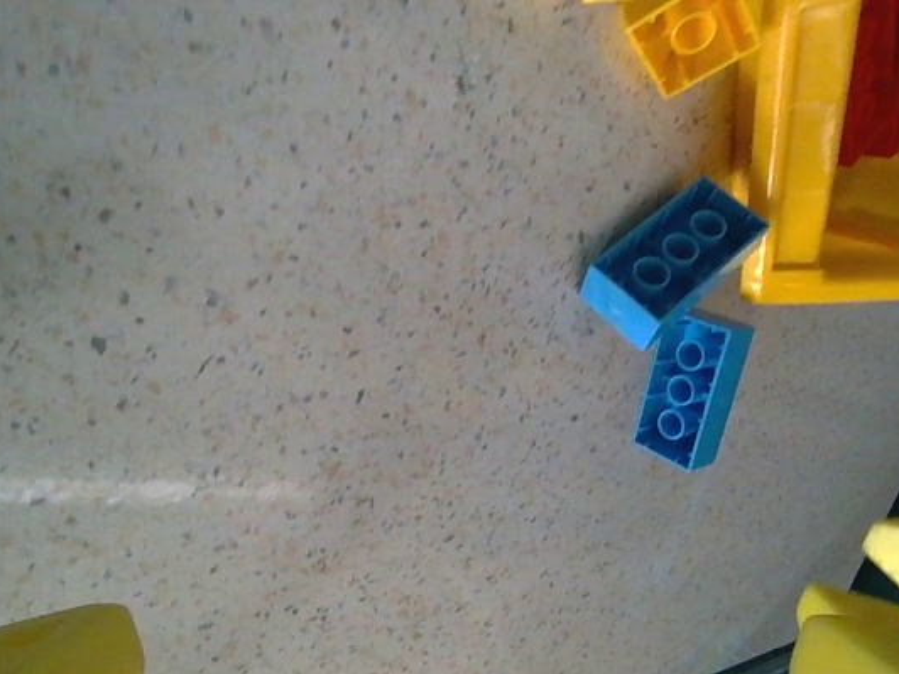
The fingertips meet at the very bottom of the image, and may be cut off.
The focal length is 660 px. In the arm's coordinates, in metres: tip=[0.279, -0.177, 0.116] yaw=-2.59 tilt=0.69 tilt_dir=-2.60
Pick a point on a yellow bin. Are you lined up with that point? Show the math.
Yellow bin: pixel (810, 152)
Going straight down, the gripper lands at: (199, 392)
Error right in the picture: about 0.203 m
Error up in the picture: about 0.046 m
Picture right, in the arm's axes = (cos(yaw), sin(yaw)) = (cos(-2.59), sin(-2.59)) = (-0.852, -0.524)
Picture up, in the arm's axes = (-sin(yaw), cos(yaw)) = (0.524, -0.852)
Move = error right * picture right + error up * picture up = 0.203 * (-0.852, -0.524) + 0.046 * (0.524, -0.852) = (-0.149, -0.146) m
Goal = tip + move = (0.279, -0.177) + (-0.149, -0.146) = (0.130, -0.323) m
Length of the move = sqrt((-0.149)^2 + (-0.146)^2) = 0.209 m
Lined up (within 0.02 m)? 0.209 >= 0.02, so no
